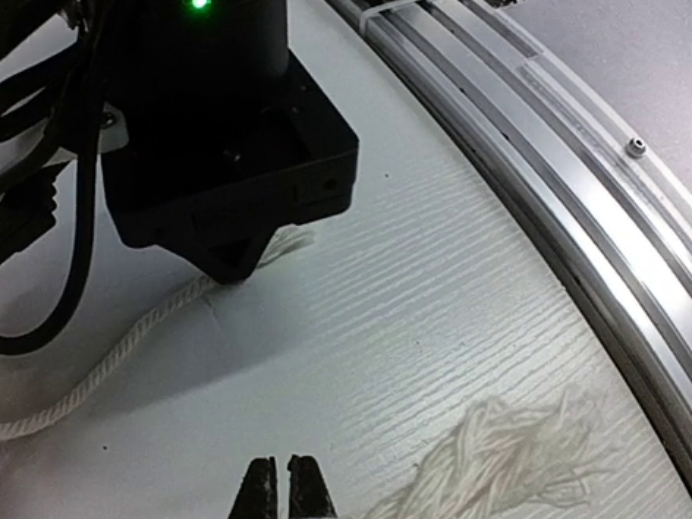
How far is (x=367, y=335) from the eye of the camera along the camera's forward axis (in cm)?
20.8

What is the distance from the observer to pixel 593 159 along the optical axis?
0.791 ft

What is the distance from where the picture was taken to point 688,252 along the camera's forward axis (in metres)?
0.21

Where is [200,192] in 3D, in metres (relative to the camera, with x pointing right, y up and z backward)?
(-0.034, 0.016, -0.113)

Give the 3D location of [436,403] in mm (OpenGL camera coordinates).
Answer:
(37, -58, -195)

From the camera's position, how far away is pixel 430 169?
25.0cm

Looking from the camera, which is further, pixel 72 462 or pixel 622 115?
pixel 622 115

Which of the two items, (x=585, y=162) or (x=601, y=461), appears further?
(x=585, y=162)

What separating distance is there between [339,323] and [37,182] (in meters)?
0.13

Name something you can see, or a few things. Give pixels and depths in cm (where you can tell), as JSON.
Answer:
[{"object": "aluminium rail", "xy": [593, 172], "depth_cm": 23.7}, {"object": "white tasselled cord", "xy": [475, 472]}]

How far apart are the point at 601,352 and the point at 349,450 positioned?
0.12 meters

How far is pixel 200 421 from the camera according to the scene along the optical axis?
0.19 m

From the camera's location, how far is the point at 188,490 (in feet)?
0.57

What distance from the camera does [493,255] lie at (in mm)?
227

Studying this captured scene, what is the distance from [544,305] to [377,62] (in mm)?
175

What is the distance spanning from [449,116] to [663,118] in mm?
143

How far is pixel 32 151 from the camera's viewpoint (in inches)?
4.35

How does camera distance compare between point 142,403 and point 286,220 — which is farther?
point 142,403
